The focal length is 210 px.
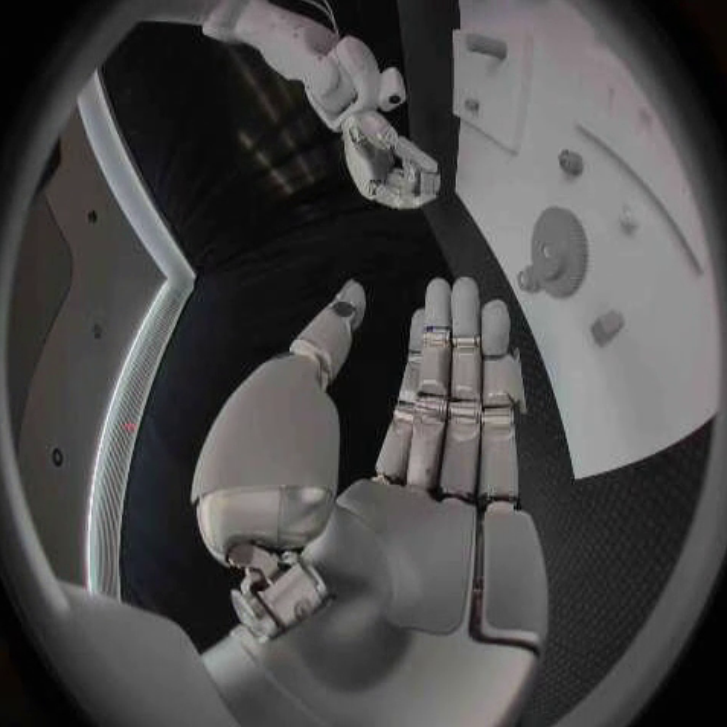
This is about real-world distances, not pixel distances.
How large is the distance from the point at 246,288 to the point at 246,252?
1.378ft

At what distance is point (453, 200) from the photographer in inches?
13.39

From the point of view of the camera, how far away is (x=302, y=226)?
3.784 feet

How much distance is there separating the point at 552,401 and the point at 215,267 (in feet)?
6.516

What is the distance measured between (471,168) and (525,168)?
12.8 centimetres

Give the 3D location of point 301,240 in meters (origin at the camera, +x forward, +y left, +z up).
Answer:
(1.083, 0.362, 0.570)

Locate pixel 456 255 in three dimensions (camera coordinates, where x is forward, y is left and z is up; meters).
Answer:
(0.401, -0.202, 0.189)

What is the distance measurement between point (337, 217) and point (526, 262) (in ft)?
3.623

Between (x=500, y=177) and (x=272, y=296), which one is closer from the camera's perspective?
(x=500, y=177)

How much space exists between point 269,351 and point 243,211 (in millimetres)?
928

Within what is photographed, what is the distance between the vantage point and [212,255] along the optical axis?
1.298 metres

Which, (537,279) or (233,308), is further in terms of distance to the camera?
(233,308)

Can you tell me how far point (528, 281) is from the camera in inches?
6.07

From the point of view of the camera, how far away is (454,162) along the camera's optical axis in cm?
27.9

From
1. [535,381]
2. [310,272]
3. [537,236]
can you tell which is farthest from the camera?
[310,272]

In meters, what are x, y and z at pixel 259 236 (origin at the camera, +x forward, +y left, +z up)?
(1.268, 0.743, 0.723)

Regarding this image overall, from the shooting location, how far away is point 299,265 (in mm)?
980

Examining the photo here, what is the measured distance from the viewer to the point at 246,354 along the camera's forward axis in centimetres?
85.1

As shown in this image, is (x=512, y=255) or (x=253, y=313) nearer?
(x=512, y=255)

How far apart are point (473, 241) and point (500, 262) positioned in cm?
10.0

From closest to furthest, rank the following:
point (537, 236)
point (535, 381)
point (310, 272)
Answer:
point (537, 236), point (535, 381), point (310, 272)

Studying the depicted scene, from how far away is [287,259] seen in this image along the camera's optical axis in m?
1.050

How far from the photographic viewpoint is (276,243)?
1.184 m
